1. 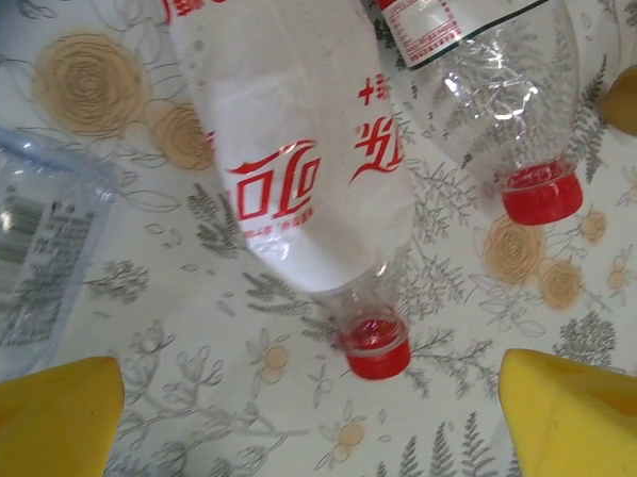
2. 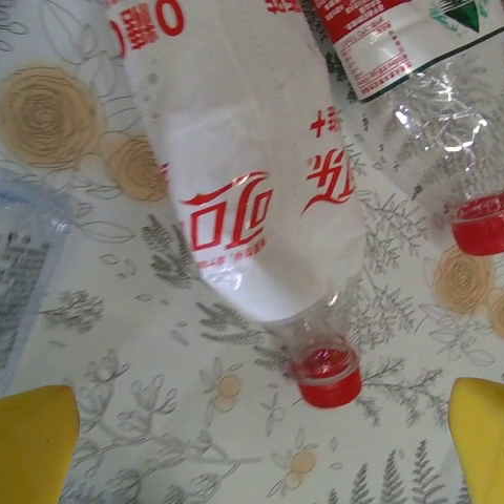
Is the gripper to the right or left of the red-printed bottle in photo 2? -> left
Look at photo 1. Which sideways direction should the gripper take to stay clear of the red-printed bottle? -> left
